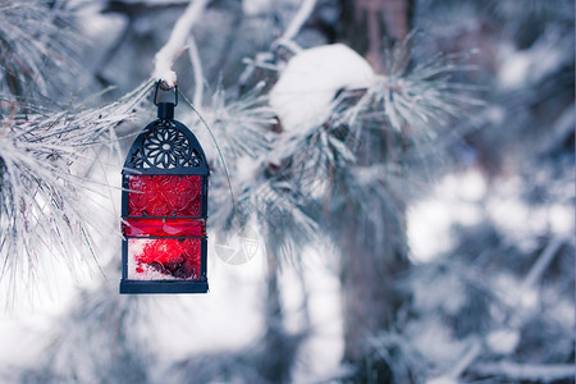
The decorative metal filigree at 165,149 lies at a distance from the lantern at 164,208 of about six centimetres.
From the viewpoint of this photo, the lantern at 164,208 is seventy-eight centimetres away.
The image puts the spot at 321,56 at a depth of ninety centimetres.
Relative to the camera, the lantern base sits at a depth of seventy-seven centimetres.
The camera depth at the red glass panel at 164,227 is seventy-eight centimetres.
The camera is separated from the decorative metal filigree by seventy-seven centimetres.
